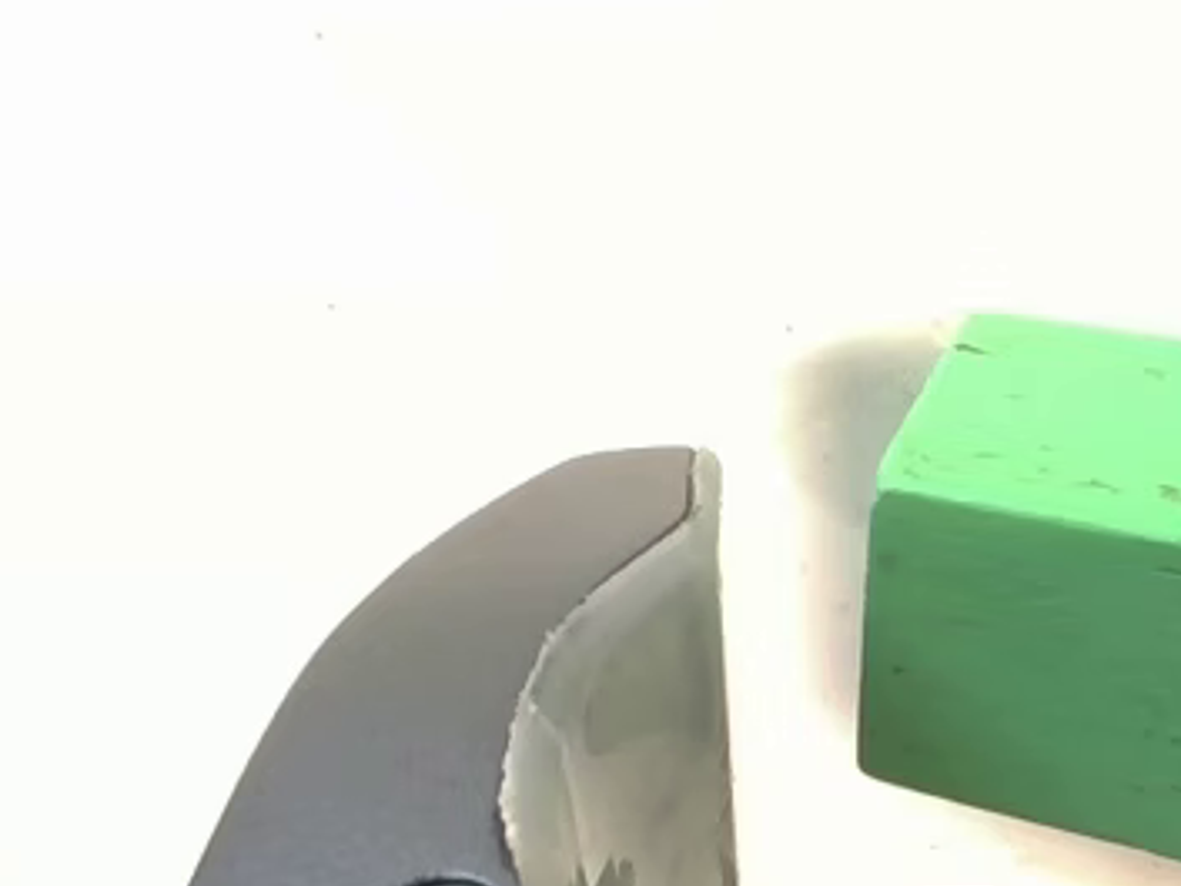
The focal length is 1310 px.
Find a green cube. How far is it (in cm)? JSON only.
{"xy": [1105, 583], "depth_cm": 11.9}
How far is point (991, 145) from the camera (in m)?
0.141
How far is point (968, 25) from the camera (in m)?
0.135
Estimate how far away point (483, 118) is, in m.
0.163
